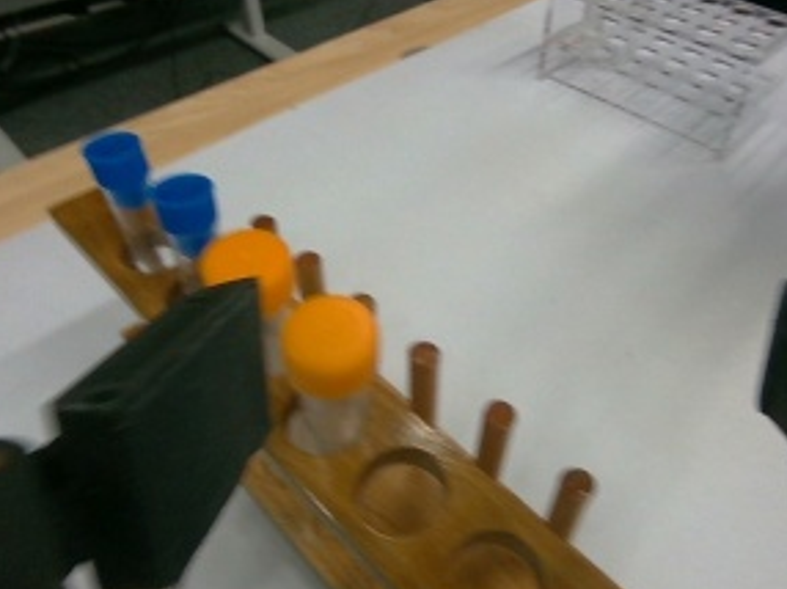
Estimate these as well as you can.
<question>In this wrist photo, which way must the blue-capped vial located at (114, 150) be shifted sideways to sit at the horizontal centre?</question>
<answer>right</answer>
<question>Direction check: does moving the orange-capped tube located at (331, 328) to the blue-capped vial mean going left or right in the image?</question>
<answer>left</answer>
<question>Considering only the image's vertical axis, to reach the orange-capped tube, which way does the blue-capped vial need to move?</question>
<answer>down</answer>
<question>Given a 30 mm finger opening, is the orange-capped tube too wide?</question>
<answer>nope</answer>
